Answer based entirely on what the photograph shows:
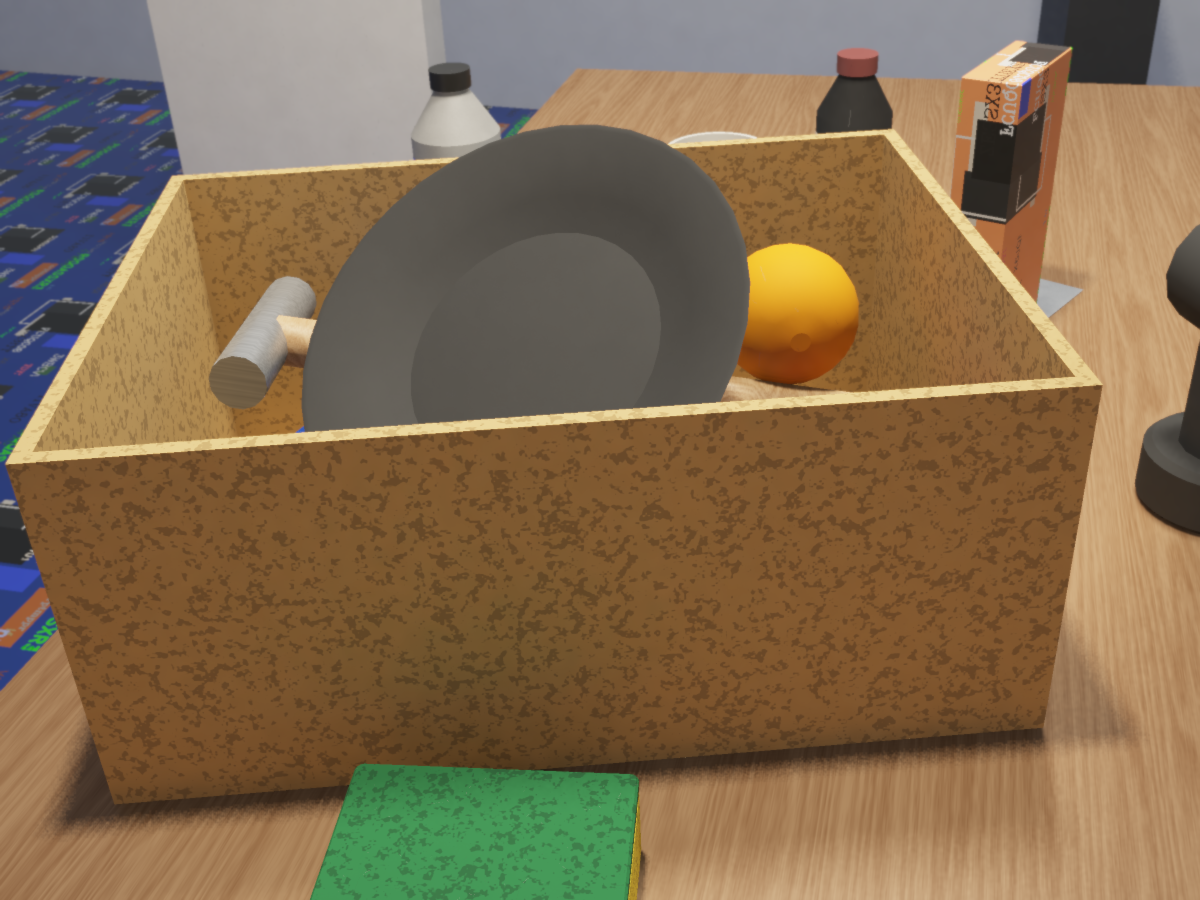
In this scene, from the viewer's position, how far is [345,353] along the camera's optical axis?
2.155 ft

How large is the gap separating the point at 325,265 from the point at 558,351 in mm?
204

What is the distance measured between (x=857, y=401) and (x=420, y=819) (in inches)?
8.85

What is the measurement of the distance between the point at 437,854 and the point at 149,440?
0.852 ft

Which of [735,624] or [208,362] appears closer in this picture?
[735,624]

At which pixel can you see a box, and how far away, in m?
[1011, 152], 0.798 m

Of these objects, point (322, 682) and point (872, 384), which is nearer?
point (322, 682)

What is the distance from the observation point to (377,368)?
2.149 ft

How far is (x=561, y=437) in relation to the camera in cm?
49.3

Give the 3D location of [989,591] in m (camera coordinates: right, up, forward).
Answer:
(0.157, -0.057, 0.545)

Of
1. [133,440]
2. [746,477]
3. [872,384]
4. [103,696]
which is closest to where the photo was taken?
[746,477]

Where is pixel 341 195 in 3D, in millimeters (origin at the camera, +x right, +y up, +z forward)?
(-143, 140, 743)

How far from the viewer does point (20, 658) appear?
5.303 ft

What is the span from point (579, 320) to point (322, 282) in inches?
8.23

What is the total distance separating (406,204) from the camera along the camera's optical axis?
67.3cm

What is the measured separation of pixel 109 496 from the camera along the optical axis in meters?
0.49

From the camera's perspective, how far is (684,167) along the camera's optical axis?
614 mm

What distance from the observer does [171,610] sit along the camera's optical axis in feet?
1.71
